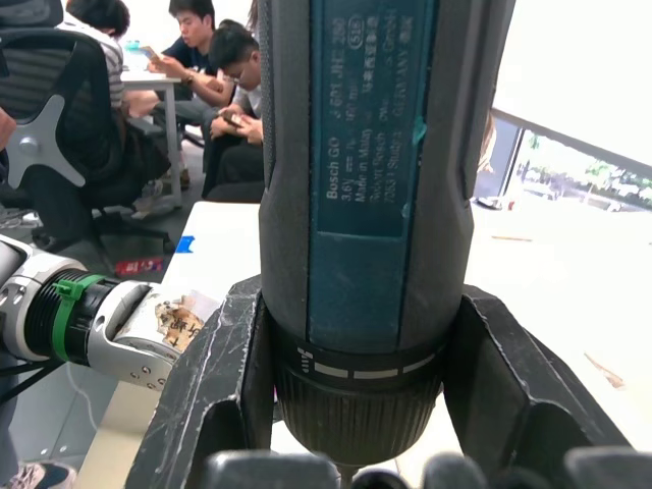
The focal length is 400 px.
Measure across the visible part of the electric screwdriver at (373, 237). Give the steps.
Physical span ≈ 3.5 cm
Edge pixels: (261, 237), (471, 237)
Apparent span = 471 - 261 = 210 px
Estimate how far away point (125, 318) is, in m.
0.242
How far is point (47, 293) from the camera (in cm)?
23.7
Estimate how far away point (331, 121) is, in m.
0.057
